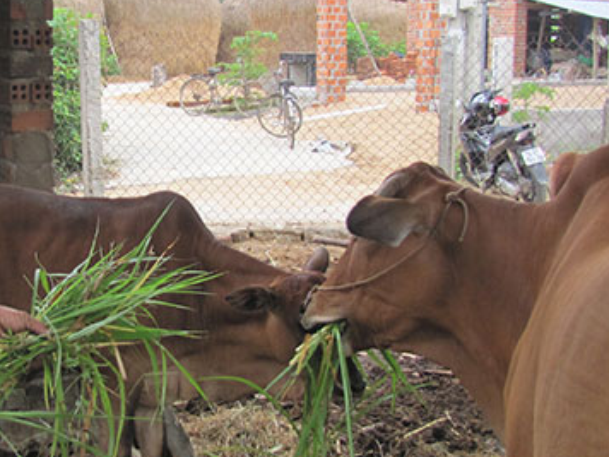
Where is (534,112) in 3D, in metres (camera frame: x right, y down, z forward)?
(2.72, -1.38, 13.10)

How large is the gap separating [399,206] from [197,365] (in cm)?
153

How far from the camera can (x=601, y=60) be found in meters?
28.8

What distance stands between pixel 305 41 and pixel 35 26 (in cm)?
2584

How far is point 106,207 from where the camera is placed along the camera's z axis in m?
4.48

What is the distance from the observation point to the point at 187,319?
4419 mm

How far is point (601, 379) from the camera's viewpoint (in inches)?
88.2

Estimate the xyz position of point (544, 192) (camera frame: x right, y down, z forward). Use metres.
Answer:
(2.20, -0.33, 10.18)

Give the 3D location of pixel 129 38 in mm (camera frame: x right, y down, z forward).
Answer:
(-4758, -5163, 28990)

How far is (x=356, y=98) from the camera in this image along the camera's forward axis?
21.2m

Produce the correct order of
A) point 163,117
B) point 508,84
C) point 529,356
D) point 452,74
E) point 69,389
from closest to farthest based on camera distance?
point 529,356 → point 69,389 → point 452,74 → point 508,84 → point 163,117

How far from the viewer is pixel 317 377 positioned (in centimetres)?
378

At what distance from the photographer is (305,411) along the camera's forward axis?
381 cm

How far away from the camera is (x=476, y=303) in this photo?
3.28m

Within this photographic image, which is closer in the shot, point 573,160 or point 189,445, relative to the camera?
point 573,160

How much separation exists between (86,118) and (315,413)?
16.1 ft

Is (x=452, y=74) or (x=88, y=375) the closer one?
(x=88, y=375)

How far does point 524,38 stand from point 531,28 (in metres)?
2.56

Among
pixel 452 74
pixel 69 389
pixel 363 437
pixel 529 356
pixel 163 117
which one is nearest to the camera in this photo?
pixel 529 356

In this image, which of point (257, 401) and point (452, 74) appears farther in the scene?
point (452, 74)

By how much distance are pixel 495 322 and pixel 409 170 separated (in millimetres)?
550

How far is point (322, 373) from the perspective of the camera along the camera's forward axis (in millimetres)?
3651

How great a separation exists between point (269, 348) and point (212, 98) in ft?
55.0
